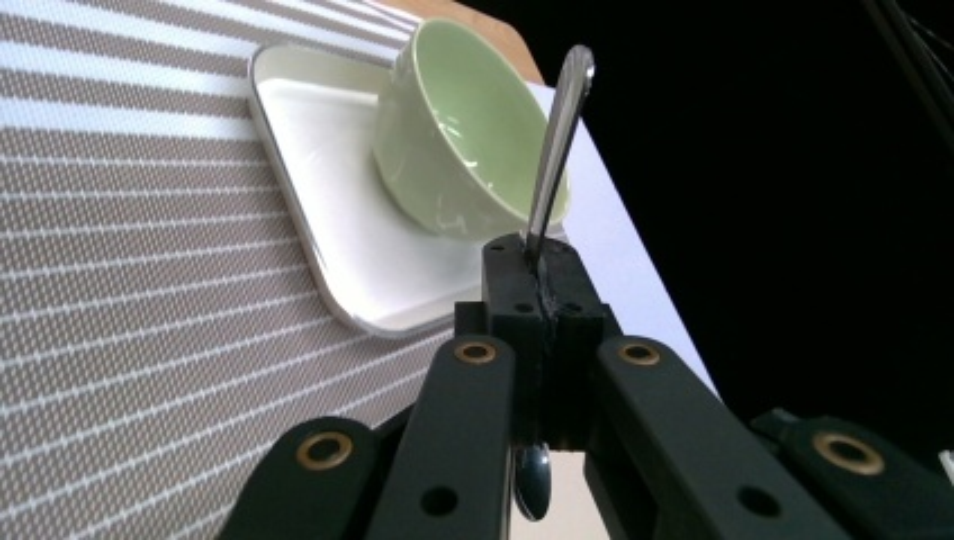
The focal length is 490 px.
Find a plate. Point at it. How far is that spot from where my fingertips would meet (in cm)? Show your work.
Where the fingertips would meet: at (521, 297), depth: about 11.2 cm
Plate: at (394, 273), depth: about 24.6 cm
Ahead = object depth - fingertip depth = 24.6 - 11.2 = 13.4 cm
Right of the fingertips: about -5.1 cm
Down from the fingertips: about -0.4 cm
Distance = sqrt(ahead^2 + right^2 + down^2) = sqrt(13.4^2 + (-5.1)^2 + (-0.4)^2) = 14.3 cm
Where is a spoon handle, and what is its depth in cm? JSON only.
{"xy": [577, 68], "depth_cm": 9.0}
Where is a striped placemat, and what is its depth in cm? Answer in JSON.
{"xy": [176, 349], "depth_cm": 16.4}
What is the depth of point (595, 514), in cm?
28.5
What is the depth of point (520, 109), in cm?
30.1
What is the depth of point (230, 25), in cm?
23.5
